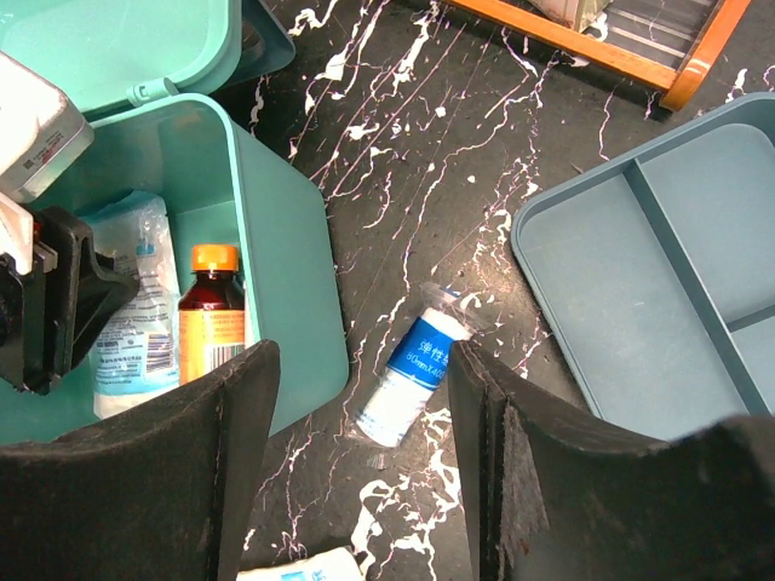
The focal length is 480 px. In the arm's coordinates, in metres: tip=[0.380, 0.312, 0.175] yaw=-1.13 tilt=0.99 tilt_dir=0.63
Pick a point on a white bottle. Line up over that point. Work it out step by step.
White bottle: at (413, 375)
Going straight down, the gripper lands at: (428, 341)
Error right in the picture ≈ -0.008 m
Error up in the picture ≈ -0.019 m
Picture right, in the arm's axes = (cos(yaw), sin(yaw)) = (cos(-1.13), sin(-1.13)) = (0.427, -0.904)
Picture up, in the arm's axes = (-sin(yaw), cos(yaw)) = (0.904, 0.427)
Move = error right × picture right + error up × picture up = -0.008 × (0.427, -0.904) + (-0.019) × (0.904, 0.427) = (-0.021, -0.001) m
New position = tip + move = (0.380, 0.312) + (-0.021, -0.001) = (0.359, 0.311) m
Distance to move = √((-0.021)² + (-0.001)²) = 0.021 m
Lined up to begin with (within 0.02 m)? 0.021 ≥ 0.02, so no
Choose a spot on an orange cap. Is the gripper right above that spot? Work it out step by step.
Orange cap: at (208, 257)
Going straight down, the gripper lands at: (428, 341)
Error right in the picture ≈ -0.134 m
Error up in the picture ≈ 0.051 m
Picture right, in the arm's axes = (cos(yaw), sin(yaw)) = (cos(-1.13), sin(-1.13)) = (0.427, -0.904)
Picture up, in the arm's axes = (-sin(yaw), cos(yaw)) = (0.904, 0.427)
Move = error right × picture right + error up × picture up = -0.134 × (0.427, -0.904) + 0.051 × (0.904, 0.427) = (-0.011, 0.143) m
New position = tip + move = (0.380, 0.312) + (-0.011, 0.143) = (0.369, 0.455) m
Distance to move = √((-0.011)² + 0.143²) = 0.143 m
Lined up (within 0.02 m)? 0.143 ≥ 0.02, so no
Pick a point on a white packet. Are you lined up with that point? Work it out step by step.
White packet: at (133, 356)
Going straight down, the gripper lands at: (428, 341)
Error right in the picture ≈ -0.197 m
Error up in the picture ≈ -0.011 m
Picture right, in the arm's axes = (cos(yaw), sin(yaw)) = (cos(-1.13), sin(-1.13)) = (0.427, -0.904)
Picture up, in the arm's axes = (-sin(yaw), cos(yaw)) = (0.904, 0.427)
Move = error right × picture right + error up × picture up = -0.197 × (0.427, -0.904) + (-0.011) × (0.904, 0.427) = (-0.094, 0.173) m
New position = tip + move = (0.380, 0.312) + (-0.094, 0.173) = (0.286, 0.485) m
Distance to move = √((-0.094)² + 0.173²) = 0.197 m
Lined up (within 0.02 m)? 0.197 ≥ 0.02, so no
